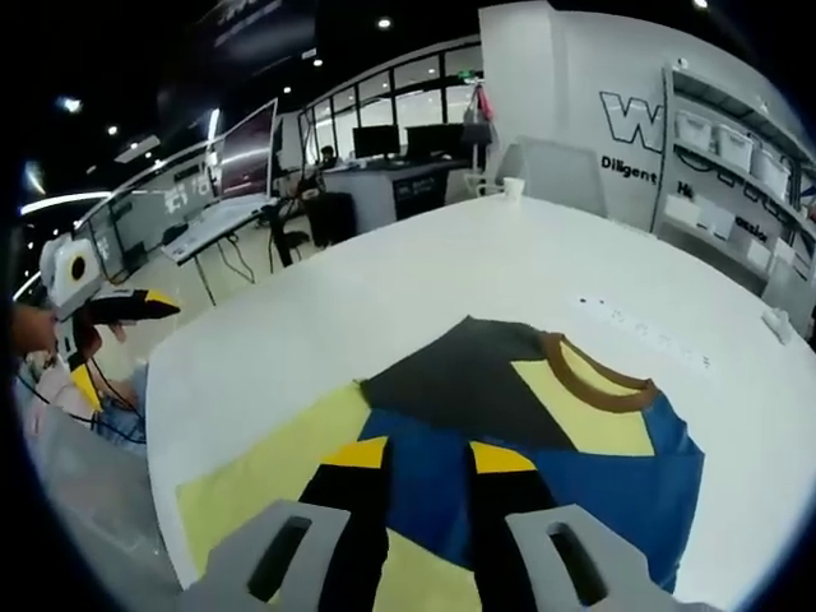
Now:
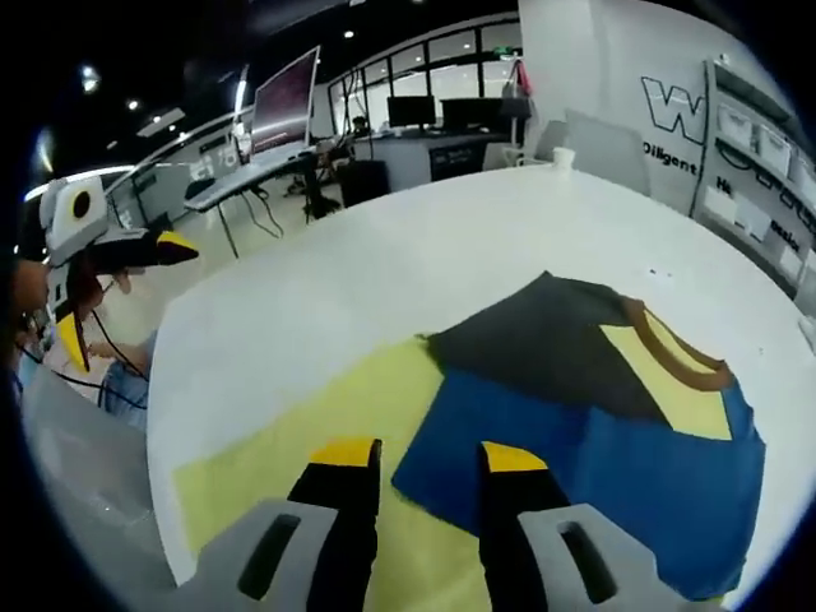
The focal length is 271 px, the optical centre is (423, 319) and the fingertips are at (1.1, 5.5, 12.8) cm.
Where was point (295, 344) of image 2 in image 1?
[262, 388]
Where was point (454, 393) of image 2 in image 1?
[377, 428]
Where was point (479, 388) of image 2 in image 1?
[396, 424]
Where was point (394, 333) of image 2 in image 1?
[337, 379]
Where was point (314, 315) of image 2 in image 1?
[277, 362]
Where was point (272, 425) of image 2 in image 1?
[243, 456]
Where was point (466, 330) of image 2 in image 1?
[390, 376]
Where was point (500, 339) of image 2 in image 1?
[418, 382]
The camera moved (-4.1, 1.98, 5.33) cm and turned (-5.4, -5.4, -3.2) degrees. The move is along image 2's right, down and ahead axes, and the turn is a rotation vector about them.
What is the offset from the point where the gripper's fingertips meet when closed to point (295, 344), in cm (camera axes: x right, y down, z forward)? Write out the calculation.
Match in image 1: (262, 388)
Lens distortion: too large to triangulate
Depth by eye: about 21.7 cm
Right of the camera: about -11.2 cm
Down from the camera: about 2.2 cm
Offset = (right, down, depth) - fingertips = (-11.2, 2.2, 21.7) - (1.1, 5.5, 12.8) = (-12.3, -3.3, 8.9) cm
Between the fingers? no
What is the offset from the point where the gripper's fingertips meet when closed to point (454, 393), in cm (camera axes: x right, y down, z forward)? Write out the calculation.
Match in image 1: (377, 428)
Lens distortion: too large to triangulate
Depth by eye: about 16.4 cm
Right of the camera: about 2.0 cm
Down from the camera: about 4.6 cm
Offset = (right, down, depth) - fingertips = (2.0, 4.6, 16.4) - (1.1, 5.5, 12.8) = (0.9, -0.9, 3.6) cm
Between the fingers? no
